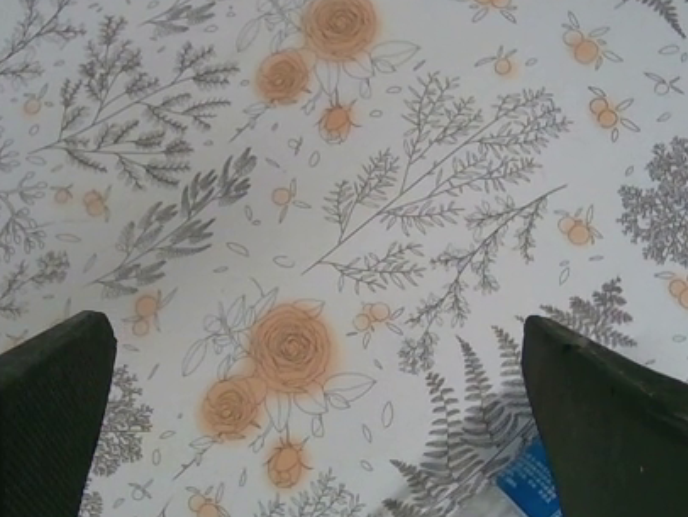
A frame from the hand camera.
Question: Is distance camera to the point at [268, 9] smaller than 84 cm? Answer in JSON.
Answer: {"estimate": true}

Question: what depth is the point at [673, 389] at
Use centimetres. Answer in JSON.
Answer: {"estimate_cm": 10.4}

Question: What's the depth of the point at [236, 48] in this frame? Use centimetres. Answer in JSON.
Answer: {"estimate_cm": 35.3}

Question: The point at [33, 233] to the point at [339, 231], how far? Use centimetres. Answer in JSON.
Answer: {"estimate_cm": 16.4}

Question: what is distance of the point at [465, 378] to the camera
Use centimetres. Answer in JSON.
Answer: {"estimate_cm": 32.8}

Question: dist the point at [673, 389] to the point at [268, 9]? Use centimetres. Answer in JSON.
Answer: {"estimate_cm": 30.9}

